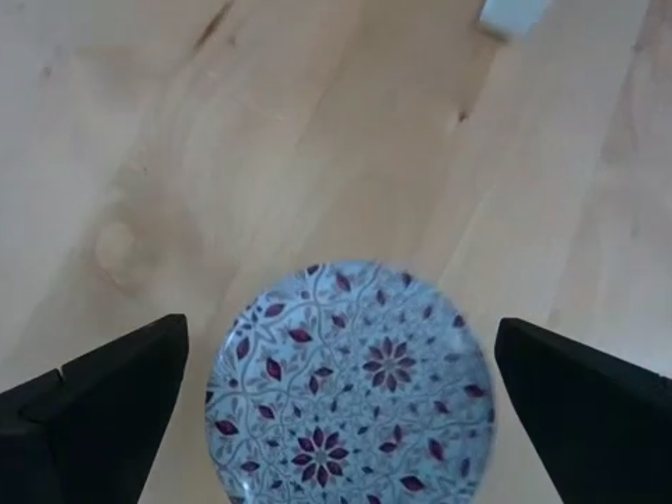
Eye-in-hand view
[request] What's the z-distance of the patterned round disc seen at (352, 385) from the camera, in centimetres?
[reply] 9.4 centimetres, roughly.
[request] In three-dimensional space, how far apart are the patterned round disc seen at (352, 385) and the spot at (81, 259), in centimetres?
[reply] About 8.9 centimetres, straight-line.
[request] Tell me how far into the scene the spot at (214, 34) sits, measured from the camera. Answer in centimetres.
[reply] It's about 15.3 centimetres away.
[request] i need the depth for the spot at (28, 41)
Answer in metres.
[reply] About 0.139 metres from the camera.
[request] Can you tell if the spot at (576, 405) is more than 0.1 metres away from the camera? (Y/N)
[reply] N
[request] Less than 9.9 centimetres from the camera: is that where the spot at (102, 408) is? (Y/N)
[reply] Y
